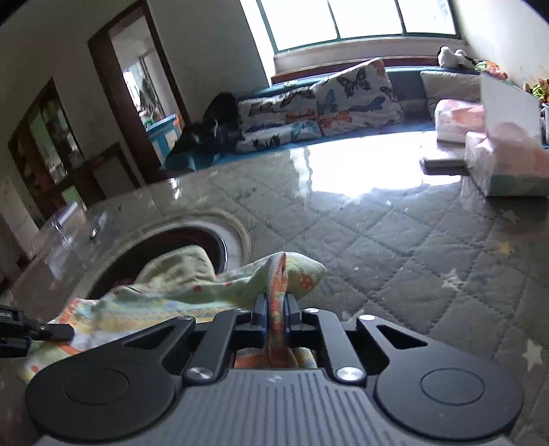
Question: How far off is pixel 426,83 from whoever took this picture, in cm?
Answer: Looks like 130.7 cm.

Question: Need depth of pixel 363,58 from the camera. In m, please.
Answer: Roughly 1.816 m from the viewpoint.

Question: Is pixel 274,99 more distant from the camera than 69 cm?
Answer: Yes.

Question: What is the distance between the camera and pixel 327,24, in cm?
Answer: Pixel 327,24 sits about 182.8 cm away.

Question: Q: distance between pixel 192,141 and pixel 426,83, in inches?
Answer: About 64.1 in apart.

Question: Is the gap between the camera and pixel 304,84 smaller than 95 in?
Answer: Yes.

